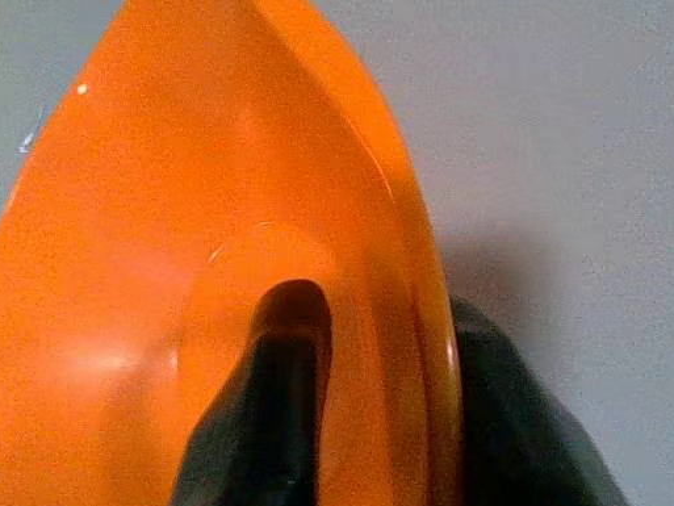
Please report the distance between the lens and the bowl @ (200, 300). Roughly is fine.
~18 cm
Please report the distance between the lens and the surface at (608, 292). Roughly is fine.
~11 cm
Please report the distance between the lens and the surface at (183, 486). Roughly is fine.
~6 cm
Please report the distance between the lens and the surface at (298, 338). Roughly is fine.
~7 cm
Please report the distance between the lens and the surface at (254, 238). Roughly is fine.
~16 cm
